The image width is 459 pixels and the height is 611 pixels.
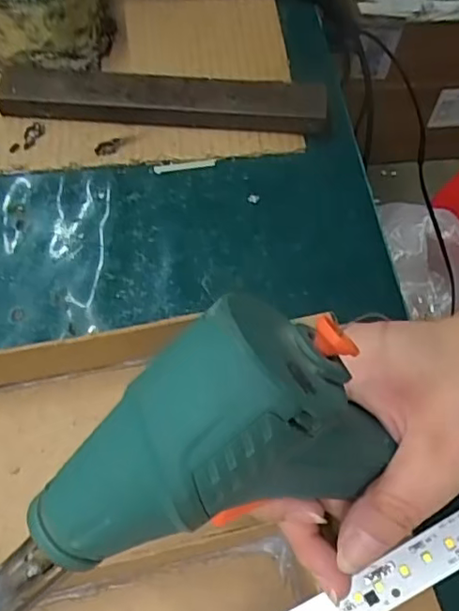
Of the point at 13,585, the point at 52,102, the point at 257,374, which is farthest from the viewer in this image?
the point at 52,102

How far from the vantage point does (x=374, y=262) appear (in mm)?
354

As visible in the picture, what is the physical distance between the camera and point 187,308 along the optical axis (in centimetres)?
33.7

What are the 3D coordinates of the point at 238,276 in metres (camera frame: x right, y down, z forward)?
(0.005, -0.016, 0.350)

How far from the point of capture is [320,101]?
0.387m

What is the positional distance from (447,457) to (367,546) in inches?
1.64

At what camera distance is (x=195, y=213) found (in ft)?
1.215

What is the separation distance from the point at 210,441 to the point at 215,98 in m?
0.297

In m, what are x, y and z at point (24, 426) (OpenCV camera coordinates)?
(-0.102, 0.061, 0.295)

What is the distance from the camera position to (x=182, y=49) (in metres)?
0.439

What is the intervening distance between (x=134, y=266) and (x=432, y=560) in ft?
0.721

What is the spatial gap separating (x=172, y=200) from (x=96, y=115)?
79mm

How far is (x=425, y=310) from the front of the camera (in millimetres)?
782

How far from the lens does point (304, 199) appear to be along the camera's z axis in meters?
0.378

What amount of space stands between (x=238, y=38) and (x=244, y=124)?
8.6cm

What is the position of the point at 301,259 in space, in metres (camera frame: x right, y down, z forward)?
(0.042, -0.026, 0.356)

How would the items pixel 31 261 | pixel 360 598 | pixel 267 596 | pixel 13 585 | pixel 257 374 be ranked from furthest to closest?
pixel 31 261
pixel 267 596
pixel 360 598
pixel 13 585
pixel 257 374

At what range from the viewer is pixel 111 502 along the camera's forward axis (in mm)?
151

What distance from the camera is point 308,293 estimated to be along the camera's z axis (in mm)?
343

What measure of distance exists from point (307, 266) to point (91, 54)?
0.689 feet

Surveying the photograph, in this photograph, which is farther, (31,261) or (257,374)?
(31,261)
